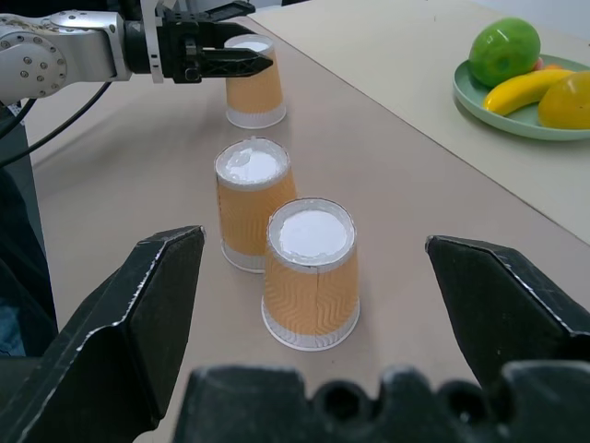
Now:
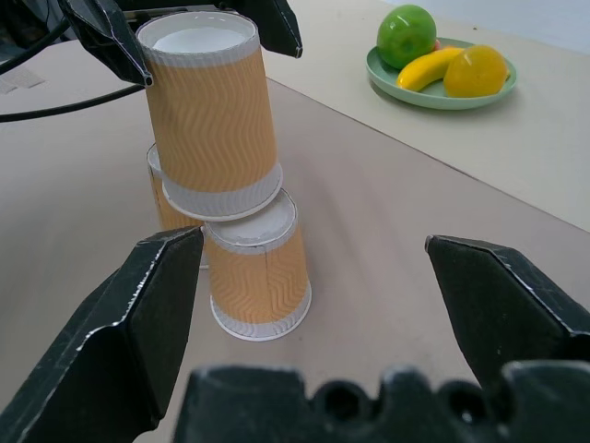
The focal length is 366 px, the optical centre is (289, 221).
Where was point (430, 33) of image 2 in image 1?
[532, 52]
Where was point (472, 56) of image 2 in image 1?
[577, 84]
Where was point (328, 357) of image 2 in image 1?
[364, 381]
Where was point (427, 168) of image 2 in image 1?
[502, 201]
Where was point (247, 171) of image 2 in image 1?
moved
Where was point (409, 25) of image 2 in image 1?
[509, 41]
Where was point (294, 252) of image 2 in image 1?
[346, 276]
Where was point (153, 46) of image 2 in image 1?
moved
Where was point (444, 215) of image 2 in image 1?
hidden
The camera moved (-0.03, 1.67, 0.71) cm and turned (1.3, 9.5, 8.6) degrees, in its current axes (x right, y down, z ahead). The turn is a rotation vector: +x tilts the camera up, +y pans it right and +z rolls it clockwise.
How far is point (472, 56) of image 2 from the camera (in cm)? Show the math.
Same point in image 1: (577, 84)
Lens distortion: small
Corrected for the turn = (577, 84) rotated by (-1.3, -9.5, -8.6) degrees = (468, 74)
Shift in y = 74 - 56 = 18 px
Pixels from centre = 74 - 221 = -147 px
Depth = (focal length × move down - pixels from centre × move ahead) / shift = (366 × 1.67 - (-147) × 0.71) / 18 = (611.22 - (-104.37)) / 18 = 715.59 / 18 = 39.8 cm
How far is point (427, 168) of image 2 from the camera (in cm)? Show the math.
Same point in image 1: (502, 201)
Lens distortion: small
Corrected for the turn = (502, 201) rotated by (-1.3, -9.5, -8.6) degrees = (423, 186)
Shift in y = 186 - 168 = 18 px
Pixels from centre = 186 - 221 = -35 px
Depth = (focal length × move down - pixels from centre × move ahead) / shift = (366 × 1.67 - (-35) × 0.71) / 18 = (611.22 - (-24.85)) / 18 = 636.07 / 18 = 35.3 cm
